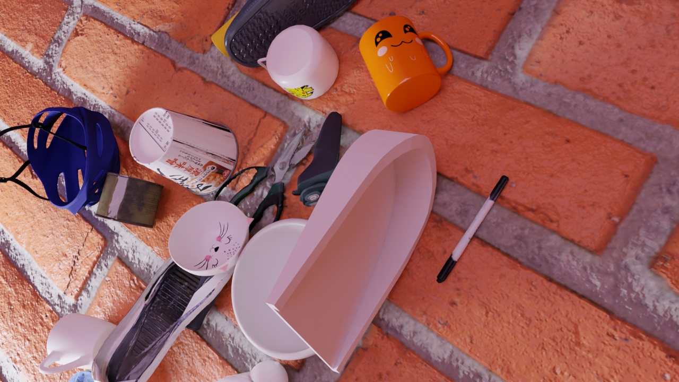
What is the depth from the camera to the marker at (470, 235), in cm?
58.7
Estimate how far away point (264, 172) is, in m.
0.730
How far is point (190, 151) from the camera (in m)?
0.684
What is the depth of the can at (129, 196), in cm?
79.4
